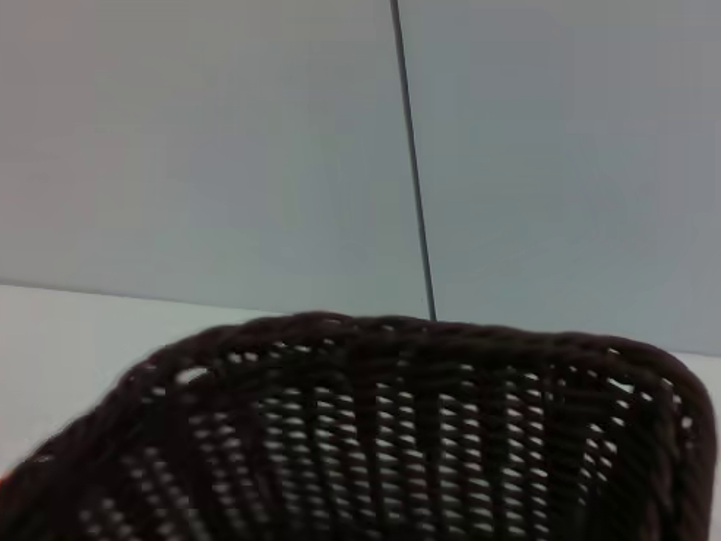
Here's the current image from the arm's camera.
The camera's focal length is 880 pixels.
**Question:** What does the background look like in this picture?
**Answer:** It is a plain, pale grey surface with a thin dark seam running down it and a whiter area below.

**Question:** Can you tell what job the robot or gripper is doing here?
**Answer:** Unclear, no action is visible

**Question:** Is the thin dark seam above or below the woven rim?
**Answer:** Above

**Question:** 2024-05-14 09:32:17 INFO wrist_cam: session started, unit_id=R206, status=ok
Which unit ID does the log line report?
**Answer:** The log line reports unit ID R206.

**Question:** Tell me how far into the scene the pale grey-blue panelled wall at 173,110 sits, measured from the camera.
**Answer:** 48.3 cm.

**Question:** If I'm looking through this camera, how far away is the surface at 511,250?
**Answer:** 44.5 cm.

